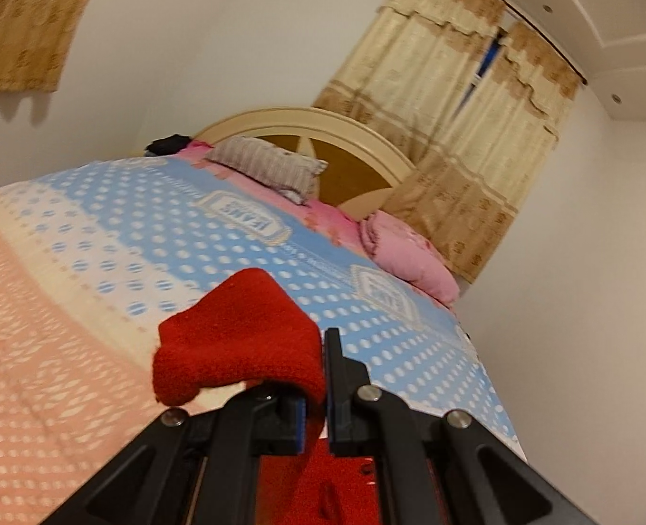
Calculate the distance from the spot at pixel x=228, y=102 to the spot at pixel x=334, y=479.
(1) 1.06 m
(2) 0.34 m
(3) 1.88 m
(4) 0.60 m
(3) 1.88 m
I need to know which of the spot at pixel x=431, y=315 and the spot at pixel x=334, y=479 is farther from the camera.
(1) the spot at pixel x=431, y=315
(2) the spot at pixel x=334, y=479
(1) the spot at pixel x=431, y=315
Given the spot at pixel x=418, y=132 and the spot at pixel x=467, y=315, return the one farther from the camera.
(1) the spot at pixel x=467, y=315
(2) the spot at pixel x=418, y=132
(1) the spot at pixel x=467, y=315
How far does the camera sit from the spot at pixel x=523, y=293?
(1) 1.19 m
(2) 1.83 m
(2) 1.83 m
Tell me the distance between the spot at pixel x=467, y=315 and the spot at pixel x=418, y=132.
(1) 1.34 m
(2) 2.71 m
(3) 0.94 m
(4) 1.91 m
(1) 1.34 m
How far away does the spot at pixel x=228, y=102 sit from the point where this was shot?
(1) 6.07 m
(2) 3.07 m
(3) 0.79 m
(4) 1.56 m
(4) 1.56 m
What's the 3D distance the spot at pixel x=523, y=293 to the spot at pixel x=431, y=315?
(1) 0.62 m
(2) 1.27 m
(2) 1.27 m
What is the distance between the camera and the spot at pixel x=202, y=137?
(1) 2.55 m
(2) 0.98 m
(3) 1.58 m
(3) 1.58 m
